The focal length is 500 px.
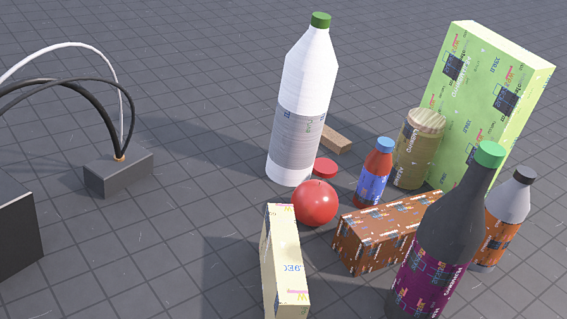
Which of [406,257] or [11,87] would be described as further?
[406,257]

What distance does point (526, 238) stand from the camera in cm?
91.1

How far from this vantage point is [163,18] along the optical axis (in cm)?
142.8

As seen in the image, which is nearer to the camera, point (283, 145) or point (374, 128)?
point (283, 145)

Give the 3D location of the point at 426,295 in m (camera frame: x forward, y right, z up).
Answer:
(0.653, 0.187, -0.178)

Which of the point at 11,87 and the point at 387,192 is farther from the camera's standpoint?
the point at 387,192

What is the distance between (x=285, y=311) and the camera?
1.972ft

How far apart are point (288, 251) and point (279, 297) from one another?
0.08m

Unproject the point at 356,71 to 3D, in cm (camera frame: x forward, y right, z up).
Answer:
(135.6, 19.9, 23.8)

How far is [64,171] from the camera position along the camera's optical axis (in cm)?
85.4

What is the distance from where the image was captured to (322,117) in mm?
849

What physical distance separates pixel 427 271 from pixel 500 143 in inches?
13.06

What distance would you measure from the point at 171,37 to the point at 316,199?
2.466 feet

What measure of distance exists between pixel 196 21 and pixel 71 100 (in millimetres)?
541

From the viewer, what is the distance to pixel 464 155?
907 millimetres

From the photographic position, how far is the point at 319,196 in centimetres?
80.2

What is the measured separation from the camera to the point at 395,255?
0.79 metres
